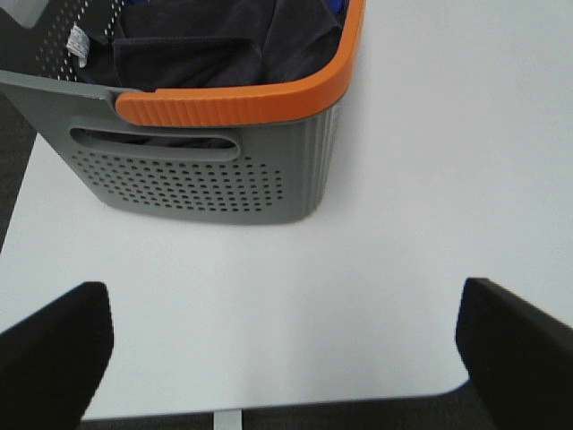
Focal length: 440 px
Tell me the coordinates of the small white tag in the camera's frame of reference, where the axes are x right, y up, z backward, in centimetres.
(-18.5, 13.7, -40.0)
